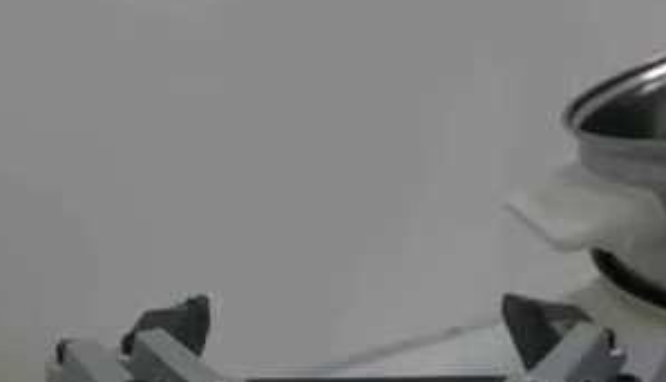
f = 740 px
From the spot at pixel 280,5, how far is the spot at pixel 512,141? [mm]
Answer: 239 mm
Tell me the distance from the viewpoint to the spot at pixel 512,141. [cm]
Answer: 65.9 cm
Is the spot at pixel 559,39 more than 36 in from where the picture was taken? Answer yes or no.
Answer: no
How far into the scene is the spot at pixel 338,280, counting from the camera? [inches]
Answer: 26.9 in
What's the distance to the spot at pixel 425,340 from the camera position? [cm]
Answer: 69.5 cm
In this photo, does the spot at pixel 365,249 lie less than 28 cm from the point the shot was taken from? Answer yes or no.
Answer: no
